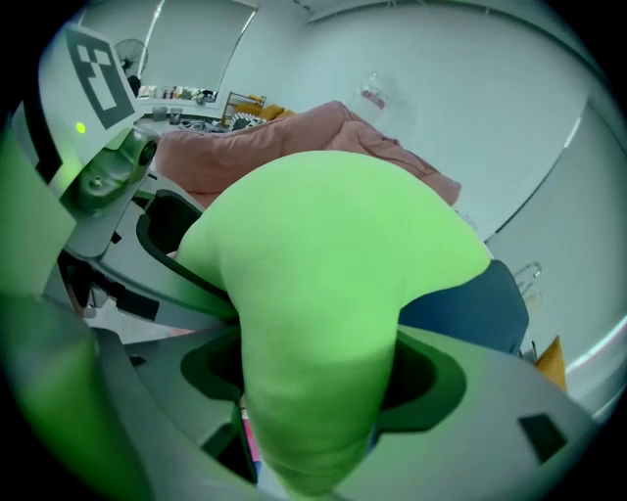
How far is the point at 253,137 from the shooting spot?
394 millimetres

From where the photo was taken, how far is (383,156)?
0.431 m

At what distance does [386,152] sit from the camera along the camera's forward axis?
1.402 ft

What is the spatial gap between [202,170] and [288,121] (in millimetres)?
352

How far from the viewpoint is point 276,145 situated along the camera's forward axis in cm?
44.8

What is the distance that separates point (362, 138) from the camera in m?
0.452

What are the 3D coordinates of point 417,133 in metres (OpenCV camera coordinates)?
(0.669, -0.793, 0.701)

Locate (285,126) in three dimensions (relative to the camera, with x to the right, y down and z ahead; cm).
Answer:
(-11.4, -45.8, 43.1)

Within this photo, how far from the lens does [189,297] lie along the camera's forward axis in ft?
0.198

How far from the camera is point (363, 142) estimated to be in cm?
45.2

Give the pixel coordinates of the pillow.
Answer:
[322,322]

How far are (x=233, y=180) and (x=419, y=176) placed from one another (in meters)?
0.609

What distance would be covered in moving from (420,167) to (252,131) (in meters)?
0.585

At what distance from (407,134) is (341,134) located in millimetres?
680

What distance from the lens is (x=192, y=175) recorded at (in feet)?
1.013
